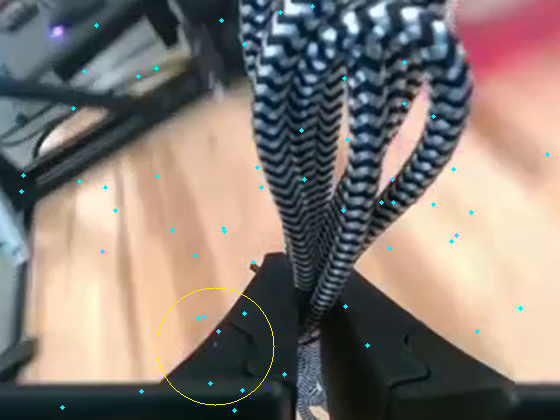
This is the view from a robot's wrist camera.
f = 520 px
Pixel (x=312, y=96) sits 67 mm from the camera.
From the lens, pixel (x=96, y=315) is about 541 mm away.
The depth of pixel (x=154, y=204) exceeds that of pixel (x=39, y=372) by 88 mm.
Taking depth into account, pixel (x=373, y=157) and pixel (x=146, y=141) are 673 mm apart.
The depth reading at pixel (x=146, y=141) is 708 mm.
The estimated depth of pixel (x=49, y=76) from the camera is 894 mm.
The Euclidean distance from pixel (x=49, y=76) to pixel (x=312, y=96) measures 948 mm.
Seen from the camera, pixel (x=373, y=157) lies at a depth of 69 mm.
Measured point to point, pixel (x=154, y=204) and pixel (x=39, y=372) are 214 mm apart.
